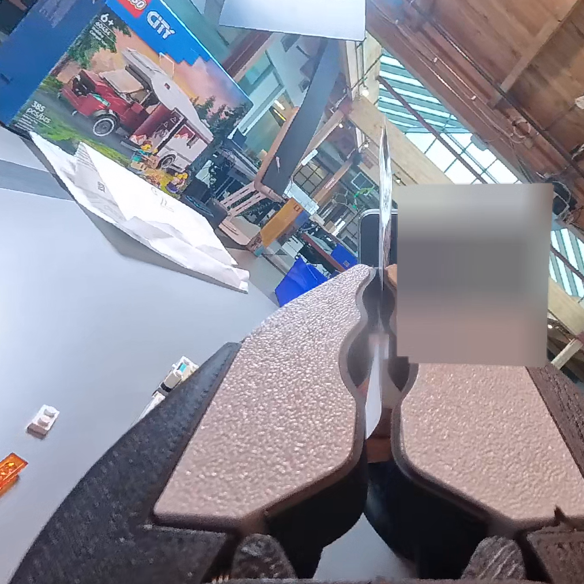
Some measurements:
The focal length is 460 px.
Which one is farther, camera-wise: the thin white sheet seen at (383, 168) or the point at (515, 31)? the point at (515, 31)
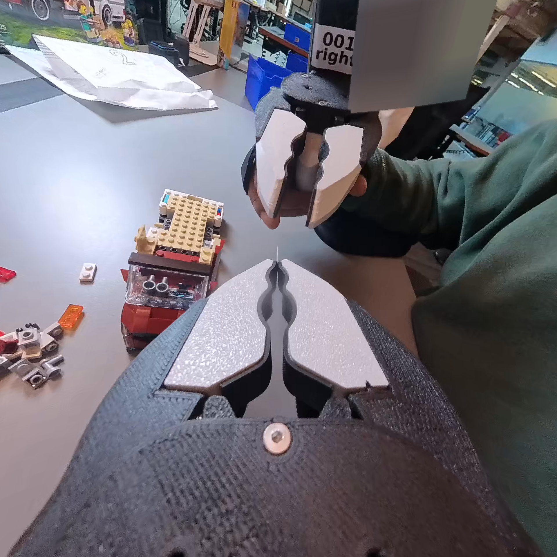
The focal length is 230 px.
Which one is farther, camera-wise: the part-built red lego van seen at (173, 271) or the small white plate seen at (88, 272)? the small white plate
